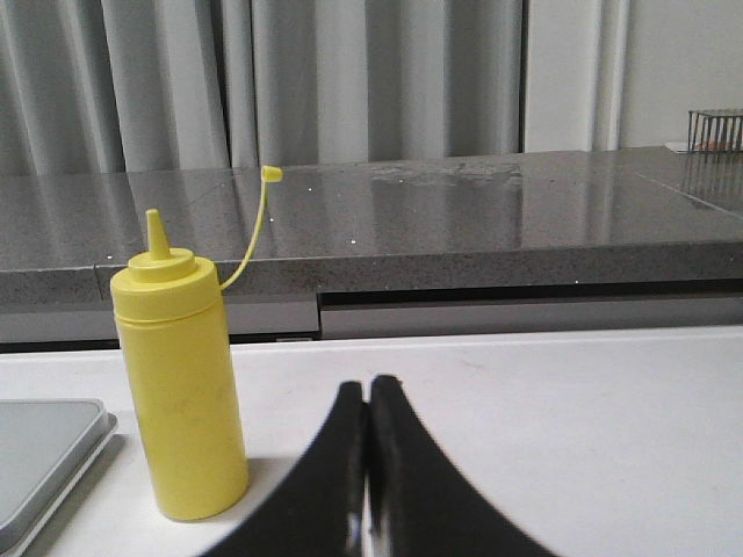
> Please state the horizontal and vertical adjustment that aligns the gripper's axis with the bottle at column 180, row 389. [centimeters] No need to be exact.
Left by 12 cm and down by 12 cm.
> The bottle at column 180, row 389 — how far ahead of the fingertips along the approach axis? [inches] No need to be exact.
Approximately 8 in.
